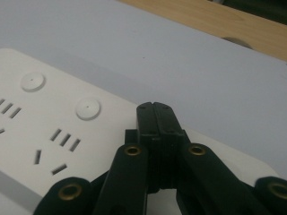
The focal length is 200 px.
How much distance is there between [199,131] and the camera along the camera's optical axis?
0.147 meters

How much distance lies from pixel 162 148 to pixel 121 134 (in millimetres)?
37

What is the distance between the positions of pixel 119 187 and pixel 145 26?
186mm

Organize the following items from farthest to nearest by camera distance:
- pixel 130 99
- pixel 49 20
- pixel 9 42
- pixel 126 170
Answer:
pixel 49 20 → pixel 9 42 → pixel 130 99 → pixel 126 170

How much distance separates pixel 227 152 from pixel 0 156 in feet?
0.386

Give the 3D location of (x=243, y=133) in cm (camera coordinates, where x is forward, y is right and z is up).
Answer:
(15.0, 7.4, -2.0)

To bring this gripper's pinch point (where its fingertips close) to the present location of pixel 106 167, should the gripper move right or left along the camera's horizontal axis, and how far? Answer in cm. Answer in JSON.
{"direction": "left", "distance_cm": 2.0}

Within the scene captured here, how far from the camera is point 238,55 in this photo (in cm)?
19.4

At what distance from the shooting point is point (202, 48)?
0.195 m

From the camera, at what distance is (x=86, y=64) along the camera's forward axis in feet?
0.558

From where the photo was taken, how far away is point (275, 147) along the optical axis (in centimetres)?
14.6

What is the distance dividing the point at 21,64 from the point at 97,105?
0.204 ft

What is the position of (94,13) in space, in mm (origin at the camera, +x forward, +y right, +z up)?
(209, -53, 102)

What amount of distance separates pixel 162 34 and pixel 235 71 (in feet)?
0.257

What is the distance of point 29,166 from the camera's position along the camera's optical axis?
0.093m

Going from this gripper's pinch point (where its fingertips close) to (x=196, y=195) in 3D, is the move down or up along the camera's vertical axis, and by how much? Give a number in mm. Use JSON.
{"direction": "down", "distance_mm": 20}

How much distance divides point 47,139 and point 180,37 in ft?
0.528

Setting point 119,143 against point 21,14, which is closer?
point 119,143

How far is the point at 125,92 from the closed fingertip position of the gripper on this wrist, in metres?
0.052

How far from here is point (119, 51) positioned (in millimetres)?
182

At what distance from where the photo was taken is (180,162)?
0.070 meters

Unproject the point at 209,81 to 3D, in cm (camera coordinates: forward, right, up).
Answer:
(17.4, 5.7, 2.3)

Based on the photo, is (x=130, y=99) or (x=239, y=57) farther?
(x=239, y=57)

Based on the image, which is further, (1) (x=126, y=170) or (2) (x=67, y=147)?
(2) (x=67, y=147)

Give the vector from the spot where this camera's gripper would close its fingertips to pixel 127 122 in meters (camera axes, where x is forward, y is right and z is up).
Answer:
(-0.002, -0.010, -0.002)

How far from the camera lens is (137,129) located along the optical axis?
80 mm

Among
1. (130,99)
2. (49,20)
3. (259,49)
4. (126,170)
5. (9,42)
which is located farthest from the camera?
(259,49)
